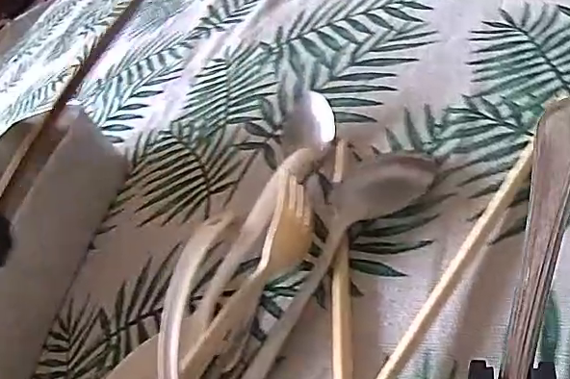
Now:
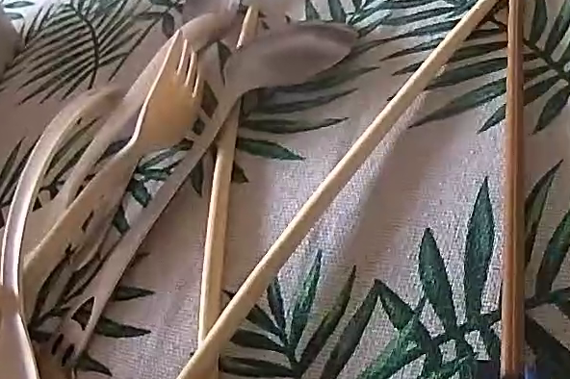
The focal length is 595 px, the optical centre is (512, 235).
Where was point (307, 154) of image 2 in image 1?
[409, 271]
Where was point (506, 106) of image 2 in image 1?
[564, 219]
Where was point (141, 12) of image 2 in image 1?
[240, 141]
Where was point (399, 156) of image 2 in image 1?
[486, 269]
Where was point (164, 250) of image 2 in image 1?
[298, 353]
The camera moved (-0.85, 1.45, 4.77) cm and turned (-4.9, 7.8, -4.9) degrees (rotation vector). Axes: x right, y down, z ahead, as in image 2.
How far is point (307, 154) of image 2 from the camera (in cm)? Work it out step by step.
Same point in image 1: (409, 271)
Lens distortion: too large to triangulate
Depth ≈ 17.1 cm
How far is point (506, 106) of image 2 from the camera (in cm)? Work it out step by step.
Same point in image 1: (564, 219)
Lens distortion: small
Without the rotation = (564, 219) rotated by (4.9, -7.8, 4.9) degrees = (486, 169)
Shift in y = 169 - 106 = 63 px
Pixels from centre = 169 - 235 = -66 px
Depth = (focal length × move down - pixels from centre × move ahead) / shift = (595 × 1.45 - (-66) × 4.77) / 63 = (862.75 - (-314.82)) / 63 = 1177.57 / 63 = 18.7 cm
